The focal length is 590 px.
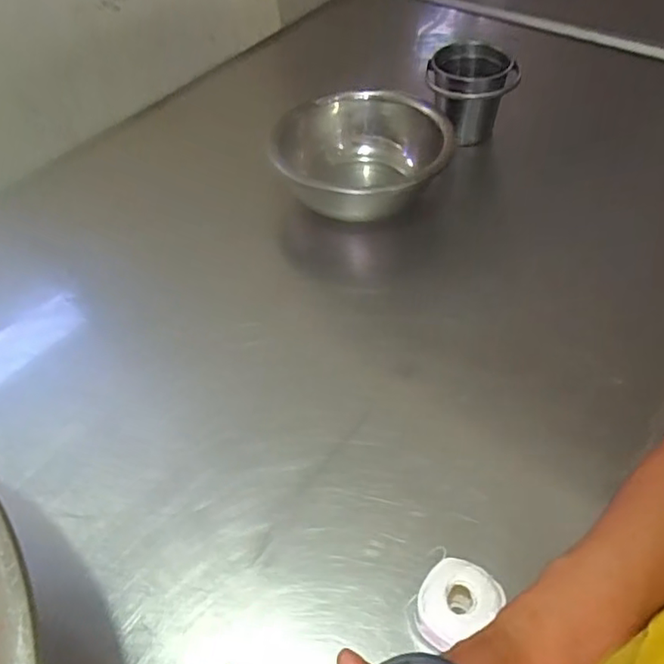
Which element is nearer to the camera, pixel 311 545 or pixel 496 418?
pixel 311 545

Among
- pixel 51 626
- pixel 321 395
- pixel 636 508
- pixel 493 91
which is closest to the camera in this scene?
pixel 636 508

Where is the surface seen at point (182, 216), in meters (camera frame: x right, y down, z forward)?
(-0.444, -0.343, 1.742)

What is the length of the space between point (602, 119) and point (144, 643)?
145.1 centimetres

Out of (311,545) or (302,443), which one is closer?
(311,545)

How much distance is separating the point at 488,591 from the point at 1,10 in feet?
5.318

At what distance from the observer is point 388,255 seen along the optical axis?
1011mm

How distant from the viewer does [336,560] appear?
0.614m

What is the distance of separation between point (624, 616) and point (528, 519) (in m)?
0.260

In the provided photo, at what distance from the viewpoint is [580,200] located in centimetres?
162.1

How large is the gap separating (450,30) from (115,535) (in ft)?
4.808

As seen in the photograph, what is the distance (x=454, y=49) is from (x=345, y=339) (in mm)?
601

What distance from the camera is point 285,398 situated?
0.742 metres

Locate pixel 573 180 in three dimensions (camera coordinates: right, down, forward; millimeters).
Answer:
(634, -398, 1539)

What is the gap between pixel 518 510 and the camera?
0.642 m

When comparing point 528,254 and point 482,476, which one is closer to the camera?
point 482,476

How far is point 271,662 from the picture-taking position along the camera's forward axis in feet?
1.830

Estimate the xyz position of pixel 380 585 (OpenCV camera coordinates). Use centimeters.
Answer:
(4.9, 25.8, 59.6)

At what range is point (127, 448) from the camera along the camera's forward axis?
707mm

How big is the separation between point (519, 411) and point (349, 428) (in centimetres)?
21.2

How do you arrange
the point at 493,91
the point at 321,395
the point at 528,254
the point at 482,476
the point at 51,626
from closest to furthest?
the point at 51,626
the point at 482,476
the point at 321,395
the point at 493,91
the point at 528,254

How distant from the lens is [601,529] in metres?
0.399

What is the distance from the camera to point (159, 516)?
65.3cm
